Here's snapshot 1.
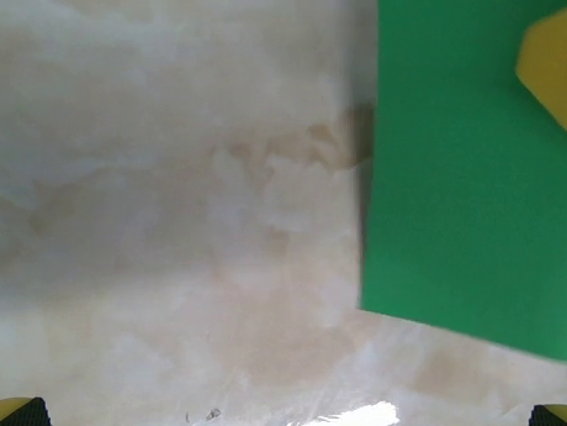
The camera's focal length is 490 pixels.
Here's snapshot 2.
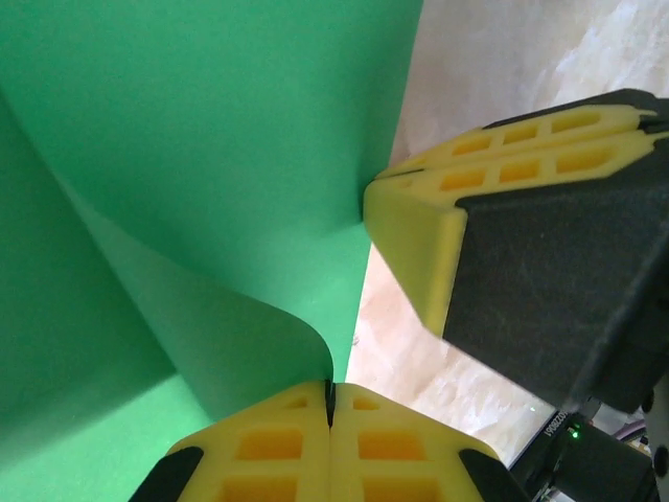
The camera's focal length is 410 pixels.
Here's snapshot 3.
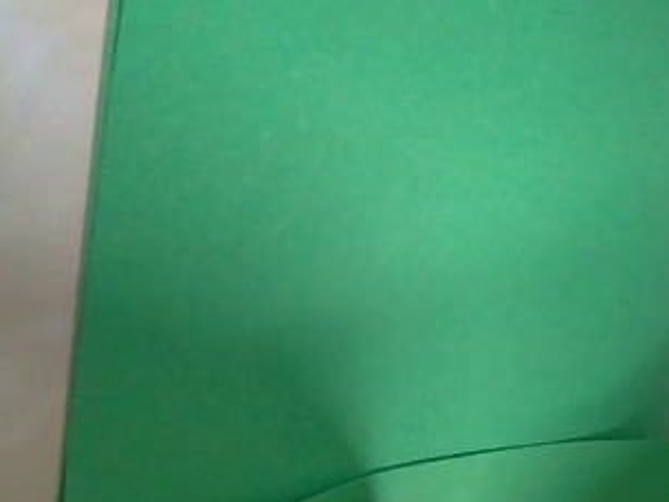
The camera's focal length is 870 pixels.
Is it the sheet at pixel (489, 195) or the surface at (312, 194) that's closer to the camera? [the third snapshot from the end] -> the sheet at pixel (489, 195)
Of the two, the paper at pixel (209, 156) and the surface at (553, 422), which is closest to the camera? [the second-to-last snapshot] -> the paper at pixel (209, 156)
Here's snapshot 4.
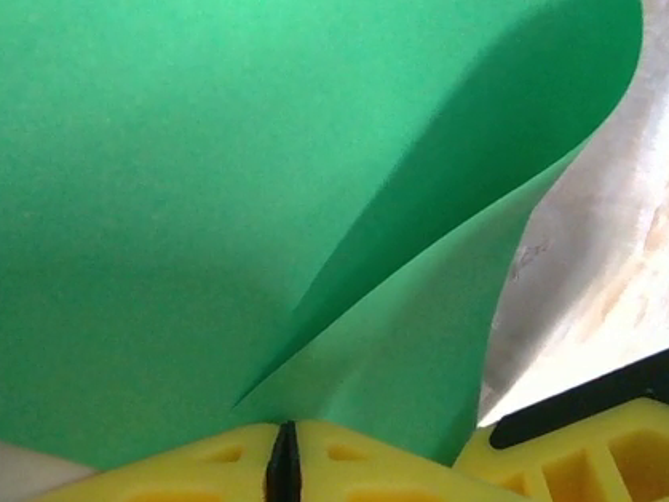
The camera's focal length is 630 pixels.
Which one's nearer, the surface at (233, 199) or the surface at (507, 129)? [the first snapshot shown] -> the surface at (507, 129)
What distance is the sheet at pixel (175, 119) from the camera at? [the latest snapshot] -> around 6.4 centimetres
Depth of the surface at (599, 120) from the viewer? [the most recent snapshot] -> around 13.4 centimetres
